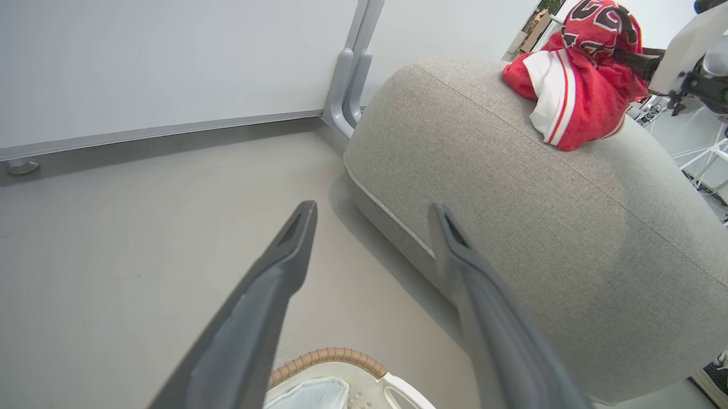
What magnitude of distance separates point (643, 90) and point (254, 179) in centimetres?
61.6

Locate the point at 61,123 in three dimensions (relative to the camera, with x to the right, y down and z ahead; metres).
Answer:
(-0.414, -0.099, 0.357)

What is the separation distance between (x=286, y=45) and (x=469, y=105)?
366 mm

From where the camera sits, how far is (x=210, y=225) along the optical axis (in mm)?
456

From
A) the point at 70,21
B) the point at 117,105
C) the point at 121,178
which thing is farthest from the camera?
the point at 121,178

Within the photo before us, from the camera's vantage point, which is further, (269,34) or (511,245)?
(269,34)

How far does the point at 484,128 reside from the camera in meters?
0.354

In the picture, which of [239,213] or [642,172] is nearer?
[642,172]

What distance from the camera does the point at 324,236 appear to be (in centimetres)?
52.8

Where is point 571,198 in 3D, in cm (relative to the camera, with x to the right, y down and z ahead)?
(23.7, 0.3, 31.2)

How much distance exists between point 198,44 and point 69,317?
40.1 centimetres

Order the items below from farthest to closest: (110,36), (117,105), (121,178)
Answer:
(121,178) → (117,105) → (110,36)

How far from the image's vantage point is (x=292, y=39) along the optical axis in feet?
1.708

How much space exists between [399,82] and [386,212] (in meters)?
0.208

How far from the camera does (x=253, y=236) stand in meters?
0.473

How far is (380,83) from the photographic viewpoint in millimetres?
808

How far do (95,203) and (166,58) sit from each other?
245 mm

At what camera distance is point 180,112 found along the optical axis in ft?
1.530

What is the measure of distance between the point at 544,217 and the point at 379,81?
619 mm

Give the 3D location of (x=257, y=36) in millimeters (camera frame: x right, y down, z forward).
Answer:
(-182, -275, 470)

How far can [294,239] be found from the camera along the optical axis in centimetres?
8.3

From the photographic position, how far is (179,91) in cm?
44.4

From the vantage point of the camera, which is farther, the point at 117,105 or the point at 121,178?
the point at 121,178
